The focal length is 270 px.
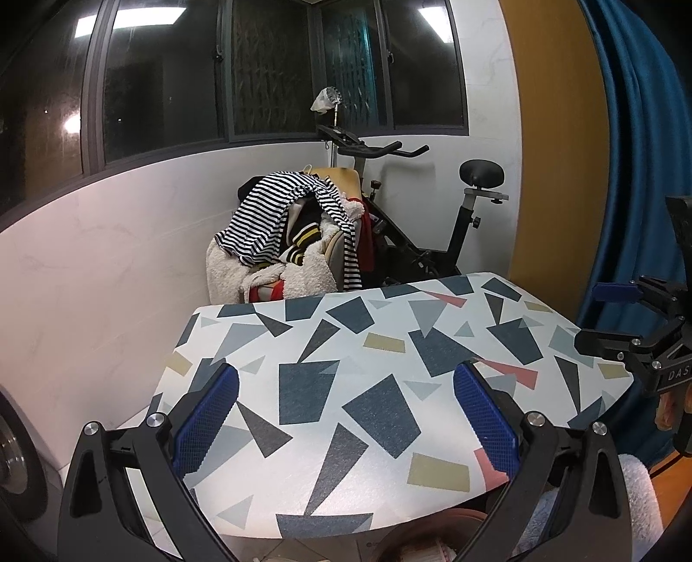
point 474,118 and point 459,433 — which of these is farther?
point 474,118

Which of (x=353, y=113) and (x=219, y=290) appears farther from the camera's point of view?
(x=353, y=113)

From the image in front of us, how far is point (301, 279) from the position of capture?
2.861 ft

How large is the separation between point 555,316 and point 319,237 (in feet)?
2.54

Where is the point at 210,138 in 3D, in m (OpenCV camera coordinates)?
(-0.704, -0.787, 1.112)

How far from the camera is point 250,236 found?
0.97 m

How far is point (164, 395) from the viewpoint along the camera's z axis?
16.01 inches

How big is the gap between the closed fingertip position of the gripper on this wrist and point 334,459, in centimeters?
27.3

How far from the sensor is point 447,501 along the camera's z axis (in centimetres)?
23.6

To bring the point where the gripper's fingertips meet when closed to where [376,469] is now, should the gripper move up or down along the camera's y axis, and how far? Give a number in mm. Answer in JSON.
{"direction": "down", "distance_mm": 208}

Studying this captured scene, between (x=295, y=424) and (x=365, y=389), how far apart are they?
13.2cm

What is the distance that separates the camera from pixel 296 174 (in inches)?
38.45

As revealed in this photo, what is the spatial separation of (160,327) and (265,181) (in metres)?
0.77

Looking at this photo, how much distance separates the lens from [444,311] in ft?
2.04

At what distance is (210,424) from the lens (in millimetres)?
81

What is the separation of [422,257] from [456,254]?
0.21 metres

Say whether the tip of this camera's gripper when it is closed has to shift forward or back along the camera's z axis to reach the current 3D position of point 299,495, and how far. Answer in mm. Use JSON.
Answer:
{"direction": "forward", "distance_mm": 132}

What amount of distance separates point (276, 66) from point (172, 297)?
159.4 cm

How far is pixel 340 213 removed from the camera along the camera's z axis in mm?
954

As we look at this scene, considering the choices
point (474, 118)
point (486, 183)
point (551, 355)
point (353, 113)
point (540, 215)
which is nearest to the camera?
point (551, 355)

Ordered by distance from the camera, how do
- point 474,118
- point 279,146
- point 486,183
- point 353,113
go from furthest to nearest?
point 353,113 → point 279,146 → point 474,118 → point 486,183

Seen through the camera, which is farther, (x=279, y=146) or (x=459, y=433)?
(x=279, y=146)

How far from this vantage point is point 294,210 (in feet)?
3.03

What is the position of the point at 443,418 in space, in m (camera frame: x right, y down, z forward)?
(0.154, 0.202, 0.354)

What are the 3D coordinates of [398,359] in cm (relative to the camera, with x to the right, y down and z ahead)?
(10.4, 13.7, 49.0)

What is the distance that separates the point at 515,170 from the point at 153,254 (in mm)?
1689

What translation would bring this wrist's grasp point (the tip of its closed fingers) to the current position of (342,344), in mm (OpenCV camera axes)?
(-4, 83, 412)
